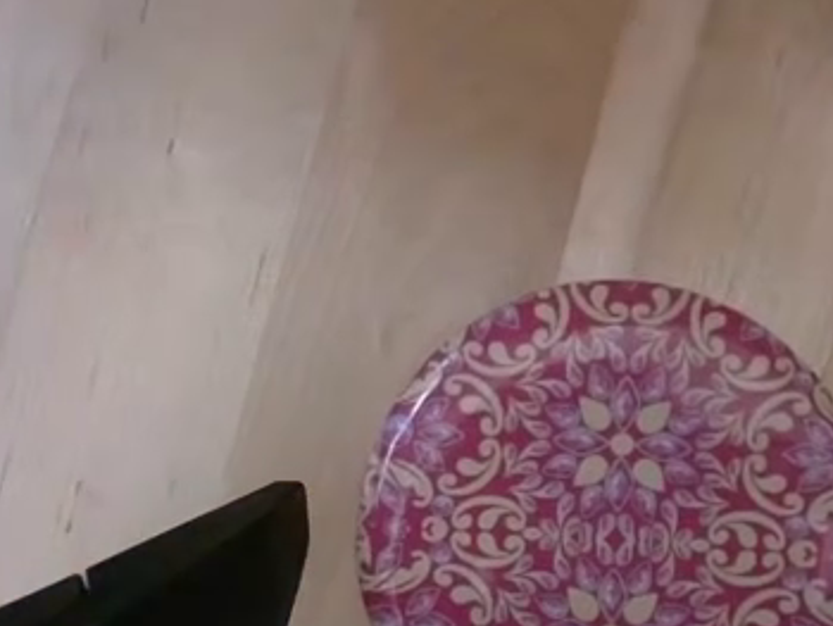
[INFO] gripper lateral delta to the pink round holder at (612,539): 2 millimetres right
